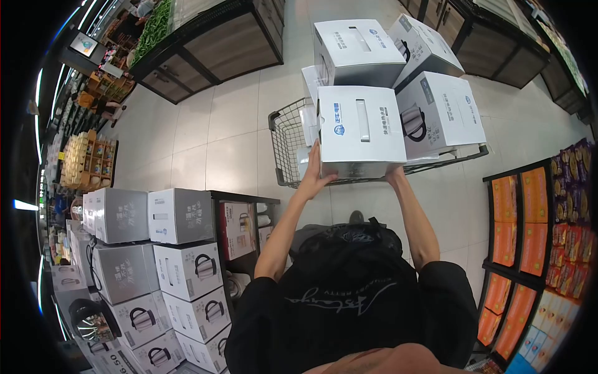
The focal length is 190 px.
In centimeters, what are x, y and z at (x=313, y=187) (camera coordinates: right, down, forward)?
(0.9, -0.3, 50.1)

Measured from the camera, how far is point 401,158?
373 millimetres

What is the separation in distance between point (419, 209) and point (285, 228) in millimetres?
344

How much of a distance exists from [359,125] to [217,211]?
0.660m

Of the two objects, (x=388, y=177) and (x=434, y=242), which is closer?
(x=434, y=242)

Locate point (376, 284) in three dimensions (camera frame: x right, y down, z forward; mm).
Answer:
(113, 163, 284)

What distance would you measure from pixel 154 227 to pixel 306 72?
0.773m

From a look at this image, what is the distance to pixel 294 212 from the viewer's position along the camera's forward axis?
0.484m

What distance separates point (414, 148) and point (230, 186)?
160.0 cm

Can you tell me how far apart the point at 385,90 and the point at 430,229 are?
35.6cm

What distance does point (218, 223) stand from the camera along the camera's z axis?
74.7 centimetres

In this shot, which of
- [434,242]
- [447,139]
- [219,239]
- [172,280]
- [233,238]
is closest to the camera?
[447,139]

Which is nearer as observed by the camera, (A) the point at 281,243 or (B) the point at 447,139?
(B) the point at 447,139

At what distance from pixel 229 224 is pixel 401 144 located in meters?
0.780

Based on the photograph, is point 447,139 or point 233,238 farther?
point 233,238

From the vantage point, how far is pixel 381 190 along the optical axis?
4.232 feet

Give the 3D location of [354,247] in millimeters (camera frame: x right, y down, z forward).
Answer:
(106, 143, 443)

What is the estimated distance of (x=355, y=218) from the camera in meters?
1.421

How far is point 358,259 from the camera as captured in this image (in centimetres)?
39.2

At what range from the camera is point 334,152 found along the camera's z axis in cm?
37.6

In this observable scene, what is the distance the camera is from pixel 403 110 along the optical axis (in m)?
0.466

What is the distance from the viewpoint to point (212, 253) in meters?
0.644

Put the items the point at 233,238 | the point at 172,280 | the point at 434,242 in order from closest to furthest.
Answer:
the point at 434,242 < the point at 172,280 < the point at 233,238
